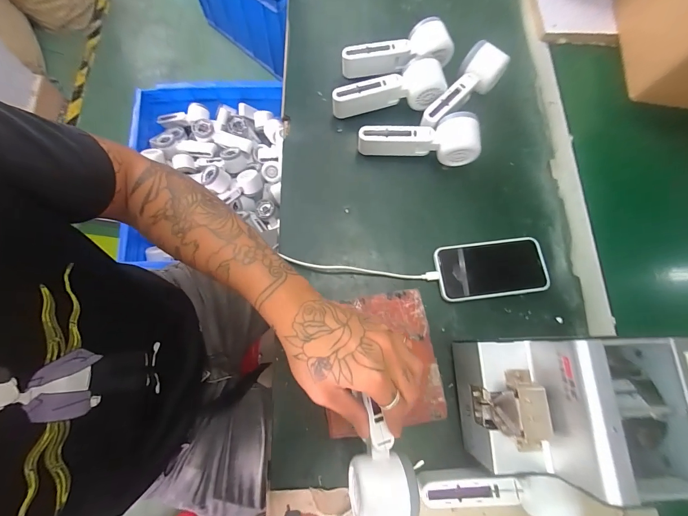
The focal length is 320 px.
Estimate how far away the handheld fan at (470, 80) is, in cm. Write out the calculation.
Edge pixels: (495, 46), (433, 128)
Real size across the line of sight: about 15.3 cm
Size in the image = sqrt((495 - 433)^2 + (128 - 46)^2) = 103 px
Depth = focal length * real size / size in the image = 320 * 15.3 / 103 = 47.5 cm
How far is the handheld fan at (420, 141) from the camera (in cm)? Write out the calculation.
Edge pixels: (358, 152), (480, 133)
Real size across the line of sight: about 17.8 cm
Size in the image = sqrt((480 - 358)^2 + (152 - 133)^2) = 123 px
Depth = focal length * real size / size in the image = 320 * 17.8 / 123 = 46.3 cm
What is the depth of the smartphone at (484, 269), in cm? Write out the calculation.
Edge pixels: (438, 278), (546, 265)
Real size across the line of sight: about 14.6 cm
Size in the image = sqrt((546 - 438)^2 + (278 - 265)^2) = 109 px
Depth = focal length * real size / size in the image = 320 * 14.6 / 109 = 42.9 cm
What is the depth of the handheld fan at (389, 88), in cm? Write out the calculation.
Edge pixels: (333, 115), (444, 76)
Real size across the line of sight: about 17.4 cm
Size in the image = sqrt((444 - 333)^2 + (115 - 76)^2) = 118 px
Depth = focal length * real size / size in the image = 320 * 17.4 / 118 = 47.2 cm
